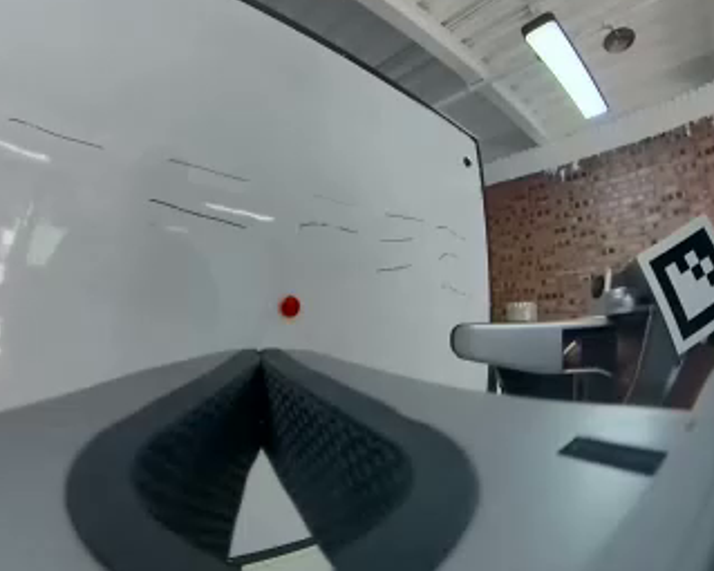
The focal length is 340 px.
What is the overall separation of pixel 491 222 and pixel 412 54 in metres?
2.106

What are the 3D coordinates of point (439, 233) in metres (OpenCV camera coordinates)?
(0.212, -0.124, 0.877)

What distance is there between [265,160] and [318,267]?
206 mm

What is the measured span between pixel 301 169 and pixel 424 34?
2.035 m

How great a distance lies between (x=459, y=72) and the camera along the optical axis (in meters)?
2.293

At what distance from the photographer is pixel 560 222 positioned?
334.1 centimetres

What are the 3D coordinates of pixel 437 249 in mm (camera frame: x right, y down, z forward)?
(201, -83, 865)

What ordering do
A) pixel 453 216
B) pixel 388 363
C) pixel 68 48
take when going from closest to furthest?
pixel 68 48 → pixel 388 363 → pixel 453 216

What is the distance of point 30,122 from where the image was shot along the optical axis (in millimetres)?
252

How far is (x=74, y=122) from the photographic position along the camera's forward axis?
0.964 feet

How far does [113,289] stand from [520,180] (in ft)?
13.149

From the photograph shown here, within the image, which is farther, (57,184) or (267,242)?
(267,242)

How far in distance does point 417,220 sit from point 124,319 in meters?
0.648

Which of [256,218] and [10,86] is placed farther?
[256,218]

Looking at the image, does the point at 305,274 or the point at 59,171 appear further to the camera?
the point at 305,274

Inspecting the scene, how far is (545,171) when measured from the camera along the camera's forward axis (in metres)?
3.412

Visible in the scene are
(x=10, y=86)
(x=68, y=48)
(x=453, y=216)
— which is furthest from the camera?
(x=453, y=216)

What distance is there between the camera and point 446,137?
3.139ft

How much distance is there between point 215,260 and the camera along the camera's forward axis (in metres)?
0.451

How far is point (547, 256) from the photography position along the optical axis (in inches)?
135.06

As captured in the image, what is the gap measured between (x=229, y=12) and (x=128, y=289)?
0.523m

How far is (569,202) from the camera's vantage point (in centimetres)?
327.7

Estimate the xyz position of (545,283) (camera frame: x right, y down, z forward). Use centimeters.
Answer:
(187.9, 5.3, 343.8)
